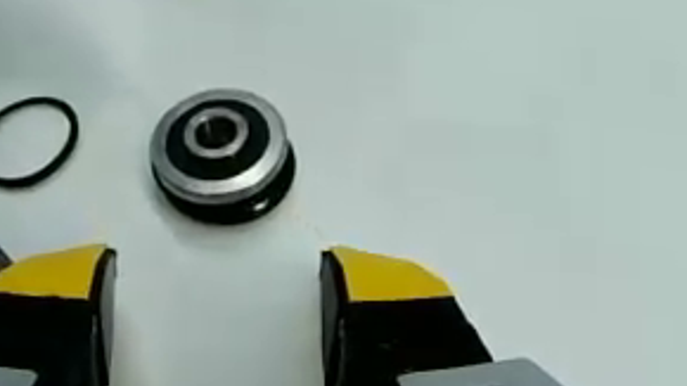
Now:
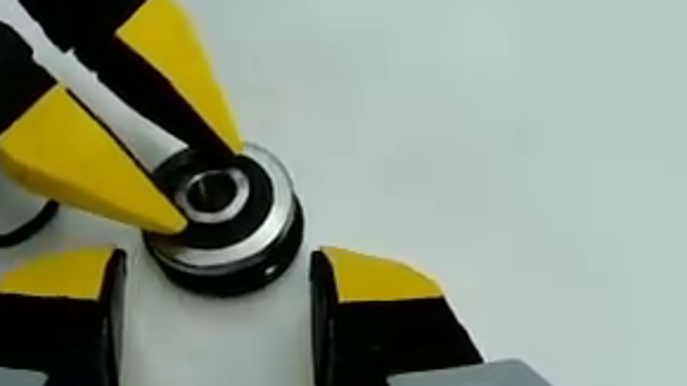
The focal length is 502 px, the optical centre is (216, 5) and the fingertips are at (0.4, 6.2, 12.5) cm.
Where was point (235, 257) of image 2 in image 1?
[232, 189]
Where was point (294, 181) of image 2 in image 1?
[286, 130]
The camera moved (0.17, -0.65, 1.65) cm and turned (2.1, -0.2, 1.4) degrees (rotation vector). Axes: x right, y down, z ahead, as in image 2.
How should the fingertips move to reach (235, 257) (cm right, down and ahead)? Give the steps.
In image 1: (232, 189)
Lens distortion: too large to triangulate
Depth ~ 10.9 cm
Right of the camera ~ 0.5 cm
Down from the camera ~ 6.0 cm
From the fingertips = (right, down, depth) - fingertips = (0.5, 6.0, 10.9) - (0.4, 6.2, 12.5) = (0.1, -0.2, -1.6) cm
Would closing now pinch that exact spot? yes
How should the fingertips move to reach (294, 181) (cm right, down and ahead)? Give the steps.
In image 1: (286, 130)
Lens distortion: too large to triangulate
Depth ~ 14.6 cm
Right of the camera ~ 2.4 cm
Down from the camera ~ 5.4 cm
From the fingertips = (right, down, depth) - fingertips = (2.4, 5.4, 14.6) - (0.4, 6.2, 12.5) = (2.0, -0.8, 2.1) cm
Would closing now pinch that exact spot? no
